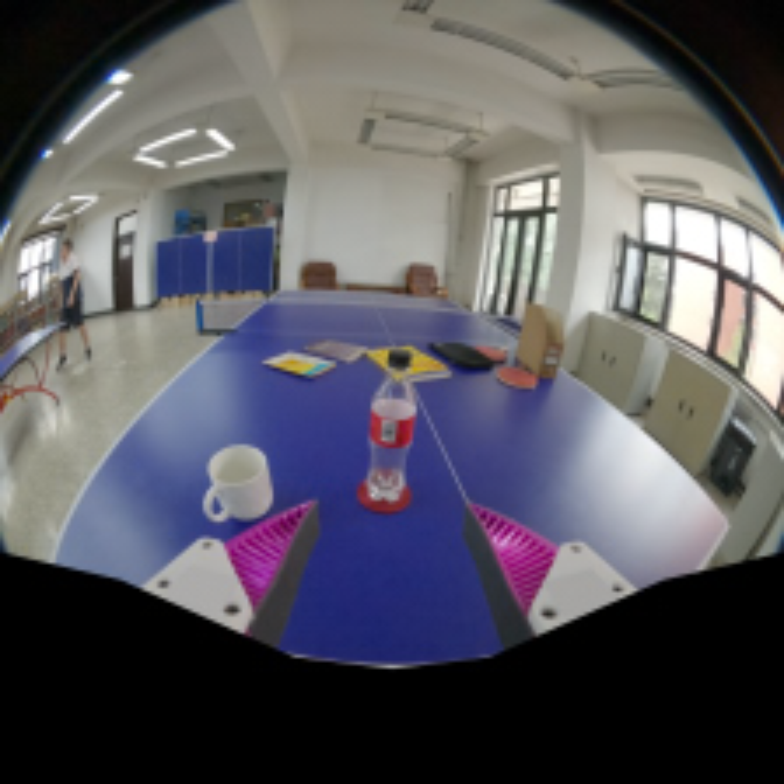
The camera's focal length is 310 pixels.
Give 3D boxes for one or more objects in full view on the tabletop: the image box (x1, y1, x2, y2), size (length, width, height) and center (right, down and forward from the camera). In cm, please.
1. white mug: [203, 444, 273, 522], [10.9, 9.3, 9.1], [-22.8, 14.4, 39.9] cm

